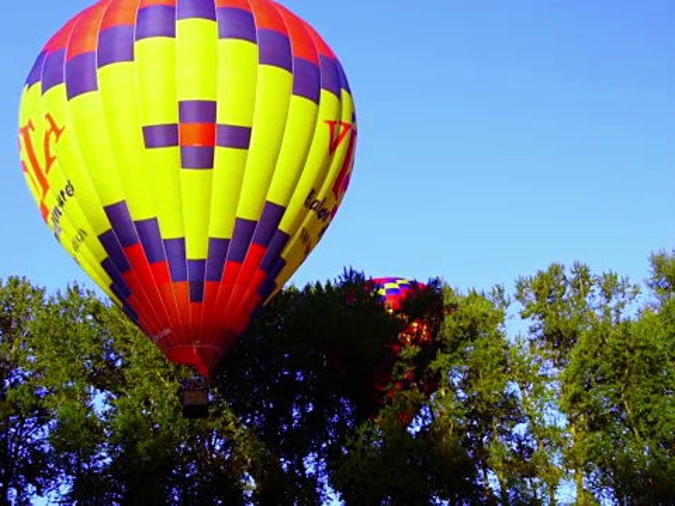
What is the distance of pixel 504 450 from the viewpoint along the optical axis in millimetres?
38973

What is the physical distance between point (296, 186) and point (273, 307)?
15292 millimetres

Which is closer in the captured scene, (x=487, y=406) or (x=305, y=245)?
(x=305, y=245)

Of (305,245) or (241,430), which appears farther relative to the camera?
(241,430)

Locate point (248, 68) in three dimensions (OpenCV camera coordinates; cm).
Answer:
(-224, -464, 2715)

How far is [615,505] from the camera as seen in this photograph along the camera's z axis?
1407 inches

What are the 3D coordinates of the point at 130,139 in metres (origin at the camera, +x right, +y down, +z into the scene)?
(-5.06, -2.76, 26.50)

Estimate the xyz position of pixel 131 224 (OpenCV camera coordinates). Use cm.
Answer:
(-507, -71, 2672)

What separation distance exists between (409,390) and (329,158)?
1448 centimetres

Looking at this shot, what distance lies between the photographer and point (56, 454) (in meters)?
37.6

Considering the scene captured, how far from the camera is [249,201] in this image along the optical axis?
88.6 ft

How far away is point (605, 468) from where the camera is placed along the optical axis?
1454 inches

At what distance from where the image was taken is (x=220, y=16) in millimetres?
27649

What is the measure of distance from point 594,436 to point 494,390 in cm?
440

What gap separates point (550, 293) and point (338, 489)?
13628 mm

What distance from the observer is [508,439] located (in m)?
40.8

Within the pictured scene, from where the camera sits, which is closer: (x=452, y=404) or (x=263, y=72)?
(x=263, y=72)

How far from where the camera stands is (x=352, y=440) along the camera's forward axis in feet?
119

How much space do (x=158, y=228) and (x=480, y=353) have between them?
1806cm

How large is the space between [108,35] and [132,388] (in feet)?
55.4

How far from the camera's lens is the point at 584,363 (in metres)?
39.2
